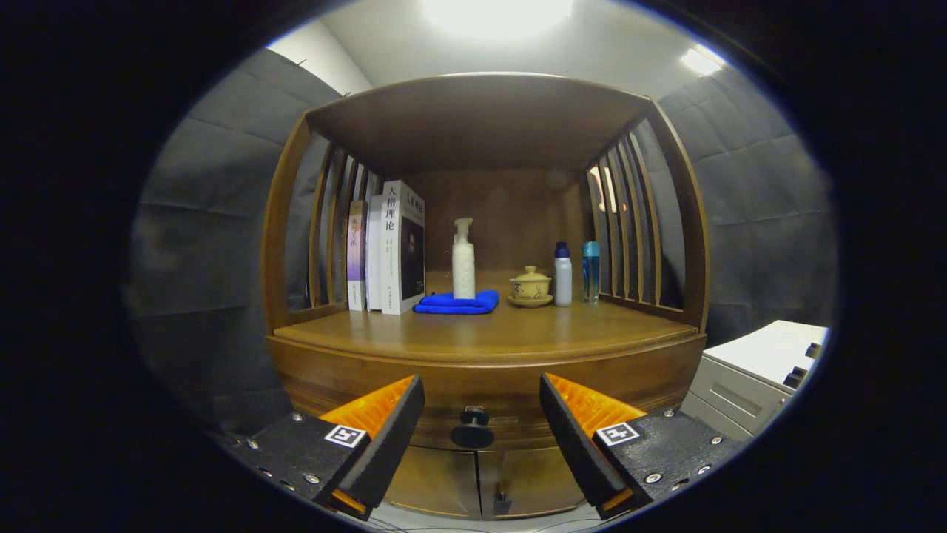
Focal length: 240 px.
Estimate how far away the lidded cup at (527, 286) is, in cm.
45.5
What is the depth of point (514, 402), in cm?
19.3
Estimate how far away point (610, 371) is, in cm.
19.4
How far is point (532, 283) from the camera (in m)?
0.436
